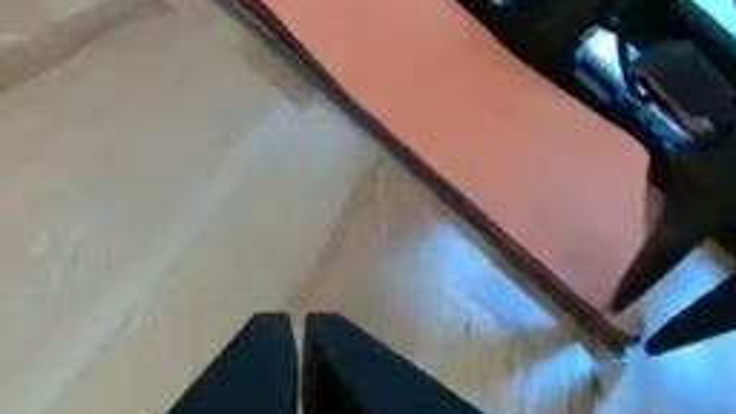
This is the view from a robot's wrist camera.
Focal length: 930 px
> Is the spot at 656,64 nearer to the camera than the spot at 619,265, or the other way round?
The spot at 656,64
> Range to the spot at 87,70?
About 30.6 centimeters
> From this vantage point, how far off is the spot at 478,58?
About 56.3 centimeters
